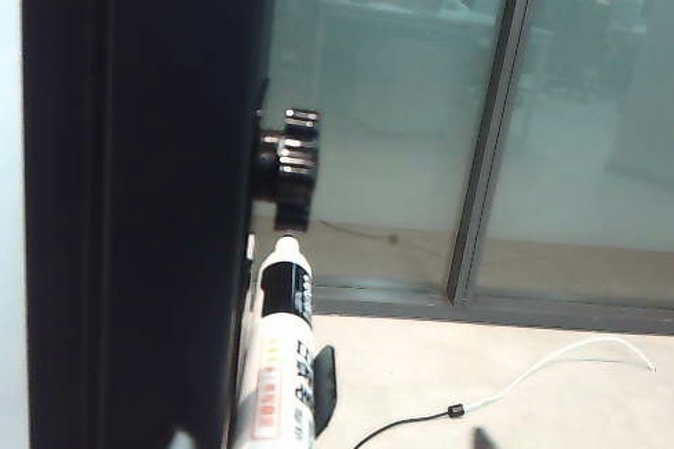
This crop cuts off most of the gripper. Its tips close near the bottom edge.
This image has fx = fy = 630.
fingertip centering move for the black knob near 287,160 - left by 0.009 meters, up by 0.032 meters
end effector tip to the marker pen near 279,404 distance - 0.024 meters
